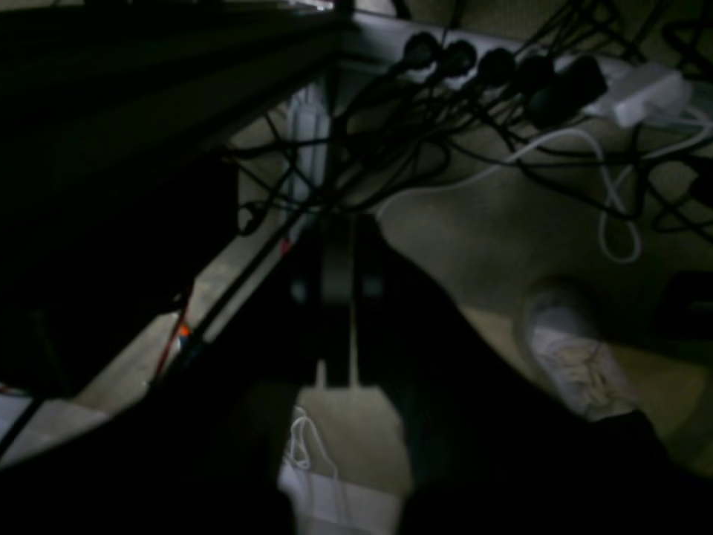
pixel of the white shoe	(577, 364)
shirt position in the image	Not in this picture
